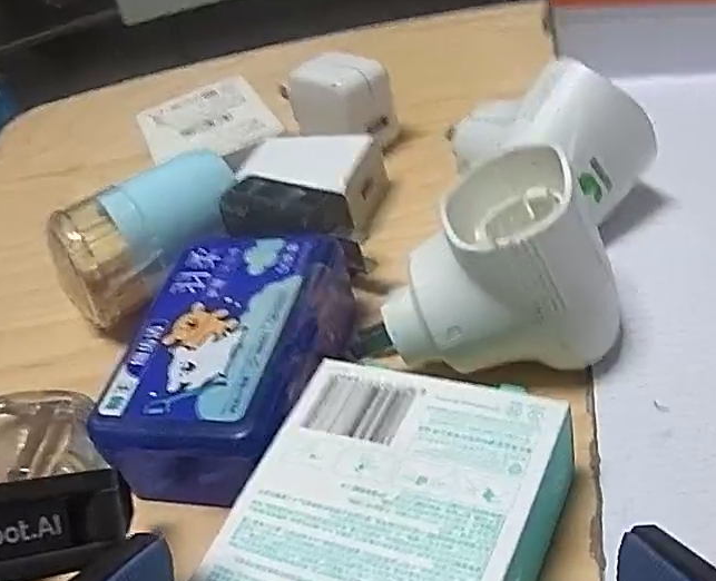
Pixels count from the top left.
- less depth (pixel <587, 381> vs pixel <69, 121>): pixel <587, 381>
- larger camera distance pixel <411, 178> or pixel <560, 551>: pixel <411, 178>
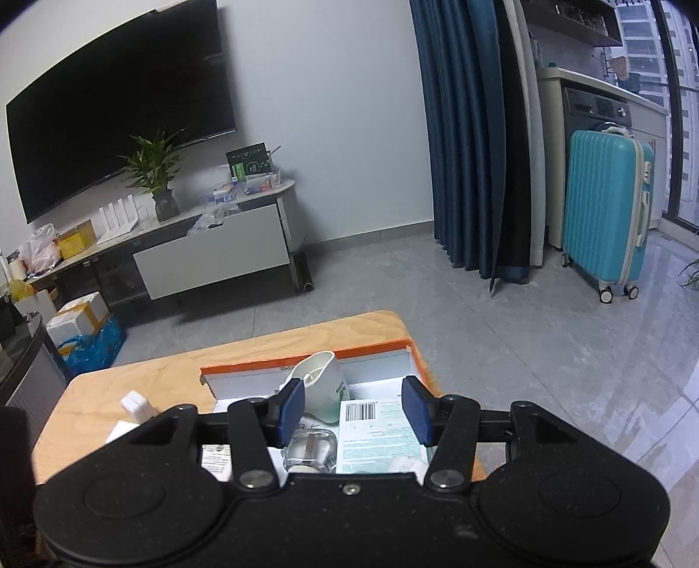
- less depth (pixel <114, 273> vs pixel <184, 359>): pixel <184, 359>
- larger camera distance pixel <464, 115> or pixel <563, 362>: pixel <464, 115>
